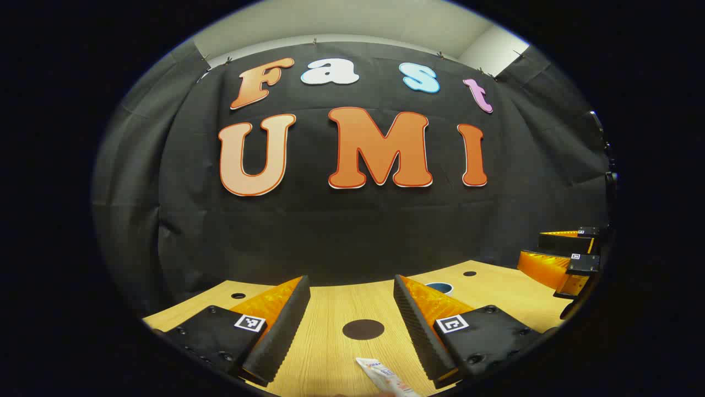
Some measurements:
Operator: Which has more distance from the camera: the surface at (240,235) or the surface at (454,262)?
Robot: the surface at (454,262)
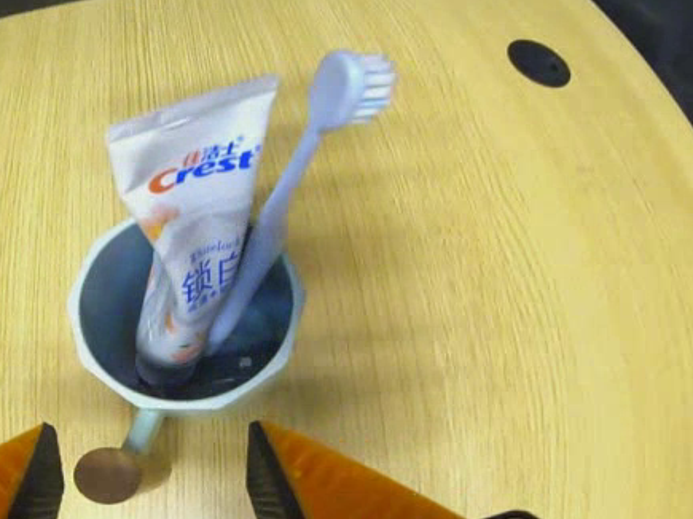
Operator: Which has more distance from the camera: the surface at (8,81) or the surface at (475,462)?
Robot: the surface at (8,81)
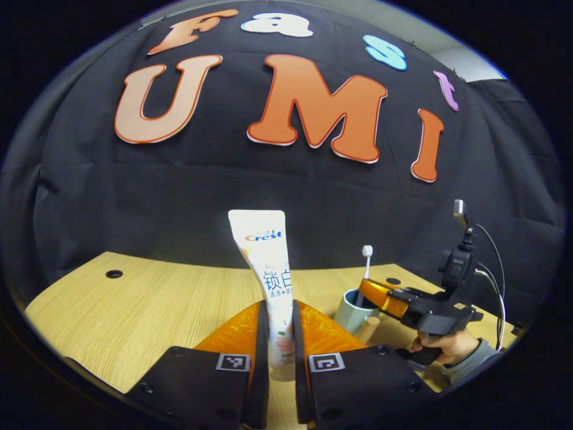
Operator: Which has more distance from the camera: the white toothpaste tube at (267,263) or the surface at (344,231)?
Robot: the surface at (344,231)
